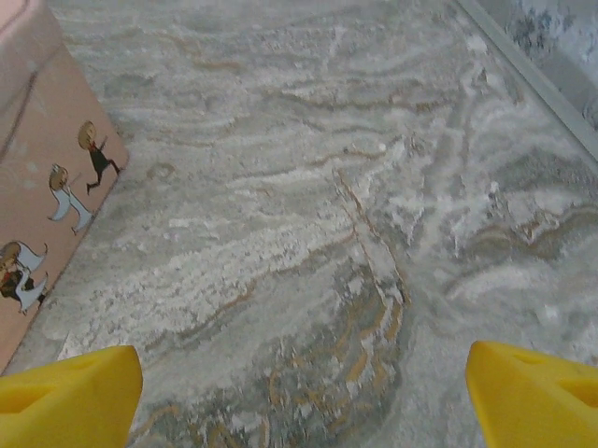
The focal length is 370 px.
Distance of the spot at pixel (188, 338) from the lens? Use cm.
approximately 15.5 centimetres
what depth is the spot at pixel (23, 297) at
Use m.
approximately 0.148 metres
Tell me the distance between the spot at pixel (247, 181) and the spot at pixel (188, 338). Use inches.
approximately 3.3 inches
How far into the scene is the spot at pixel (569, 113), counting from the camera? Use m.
approximately 0.230 metres
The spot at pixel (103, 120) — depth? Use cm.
approximately 17.5 centimetres
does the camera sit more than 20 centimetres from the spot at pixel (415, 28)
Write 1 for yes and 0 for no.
1
